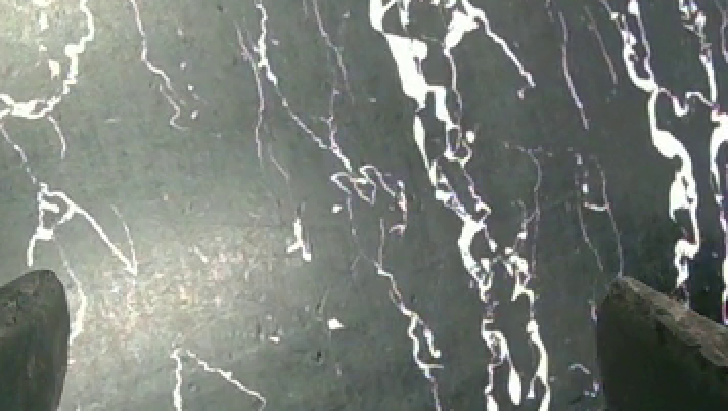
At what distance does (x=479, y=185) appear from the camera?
372 mm

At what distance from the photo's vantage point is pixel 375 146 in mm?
340

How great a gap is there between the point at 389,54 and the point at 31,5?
0.136m

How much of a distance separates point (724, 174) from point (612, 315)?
0.365m

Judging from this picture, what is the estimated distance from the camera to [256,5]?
0.310 m

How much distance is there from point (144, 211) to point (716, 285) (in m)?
0.319

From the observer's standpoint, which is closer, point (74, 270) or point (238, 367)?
point (74, 270)

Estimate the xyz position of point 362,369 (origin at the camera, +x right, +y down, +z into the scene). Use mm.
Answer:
(-1, 63, 341)

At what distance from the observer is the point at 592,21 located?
1.344ft

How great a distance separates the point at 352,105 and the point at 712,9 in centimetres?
23.7

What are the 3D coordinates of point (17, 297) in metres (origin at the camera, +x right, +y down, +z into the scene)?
(-0.051, 0.013, 0.128)

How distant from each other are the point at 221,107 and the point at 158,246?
5.2cm

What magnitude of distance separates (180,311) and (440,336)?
11.5cm

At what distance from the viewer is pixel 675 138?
44.8 cm

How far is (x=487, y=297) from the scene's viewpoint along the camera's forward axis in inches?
14.83

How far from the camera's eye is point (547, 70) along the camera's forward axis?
15.49 inches

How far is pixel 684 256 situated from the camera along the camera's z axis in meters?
0.453

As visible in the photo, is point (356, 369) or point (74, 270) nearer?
point (74, 270)

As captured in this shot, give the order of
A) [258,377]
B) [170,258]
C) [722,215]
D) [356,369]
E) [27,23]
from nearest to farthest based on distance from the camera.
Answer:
1. [27,23]
2. [170,258]
3. [258,377]
4. [356,369]
5. [722,215]

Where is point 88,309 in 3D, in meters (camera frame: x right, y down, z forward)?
(-0.087, 0.033, 0.279)

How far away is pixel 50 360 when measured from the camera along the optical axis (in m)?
0.139

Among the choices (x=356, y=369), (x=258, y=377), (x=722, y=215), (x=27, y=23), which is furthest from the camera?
(x=722, y=215)

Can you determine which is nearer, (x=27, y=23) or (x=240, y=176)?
(x=27, y=23)
